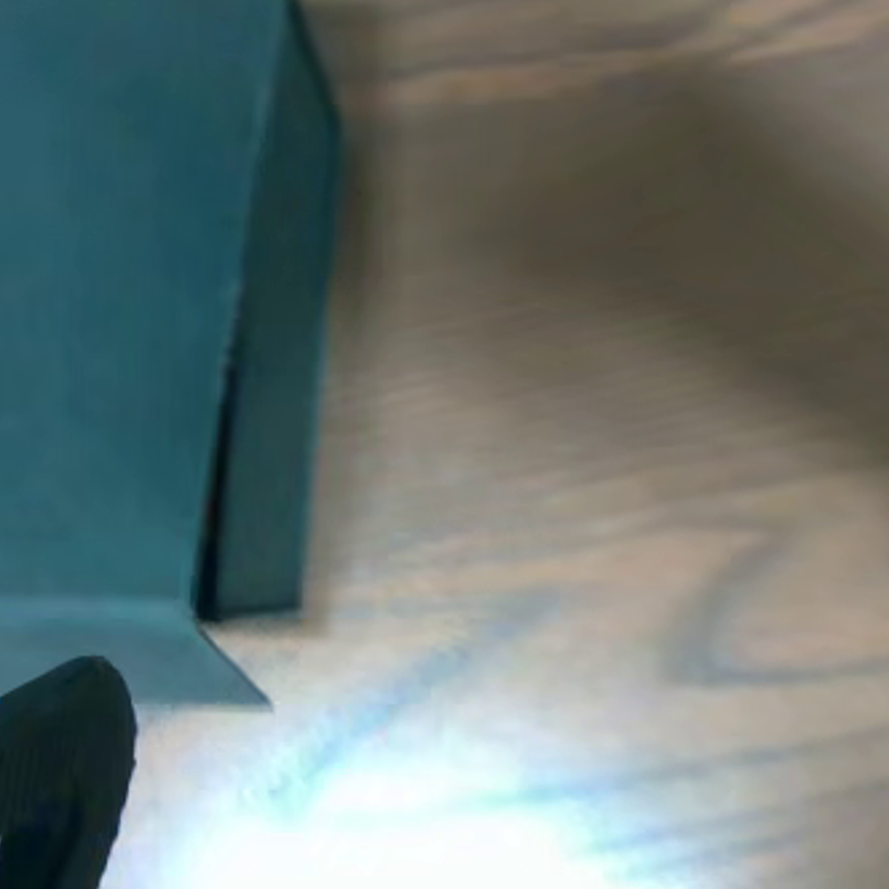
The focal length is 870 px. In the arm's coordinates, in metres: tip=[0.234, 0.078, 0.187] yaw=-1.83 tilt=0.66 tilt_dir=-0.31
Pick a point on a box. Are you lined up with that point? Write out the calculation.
Box: at (20, 137)
Spot straight below the gripper: (530, 651)
Offset right in the picture ≈ -0.139 m
Offset up in the picture ≈ 0.135 m
Picture right, in the arm's axes = (cos(yaw), sin(yaw)) = (cos(-1.83), sin(-1.83)) = (-0.256, -0.967)
Picture up, in the arm's axes = (-sin(yaw), cos(yaw)) = (0.967, -0.256)
Move = offset right × picture right + offset up × picture up = -0.139 × (-0.256, -0.967) + 0.135 × (0.967, -0.256) = (0.166, 0.100) m
New position = tip + move = (0.234, 0.078) + (0.166, 0.100) = (0.400, 0.178) m
Distance to move = √(0.166² + 0.100²) = 0.194 m
Lined up (within 0.02 m)? 0.194 ≥ 0.02, so no
